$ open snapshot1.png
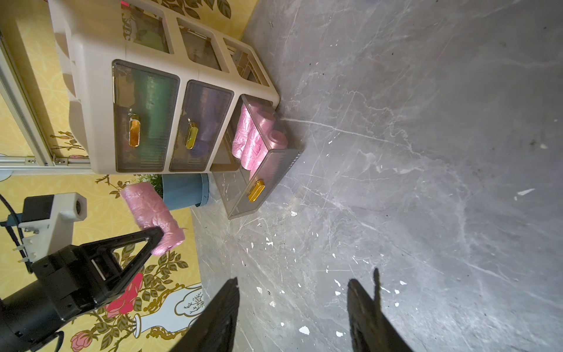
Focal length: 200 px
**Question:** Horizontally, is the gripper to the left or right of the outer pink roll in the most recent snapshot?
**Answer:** Right.

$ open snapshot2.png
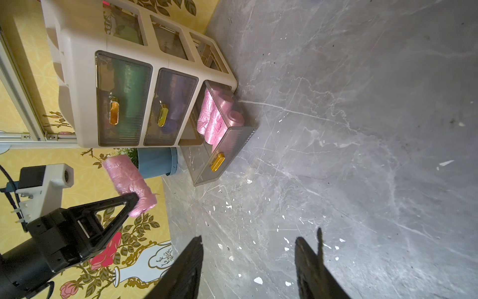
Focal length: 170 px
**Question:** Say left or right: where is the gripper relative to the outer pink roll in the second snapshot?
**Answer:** Right.

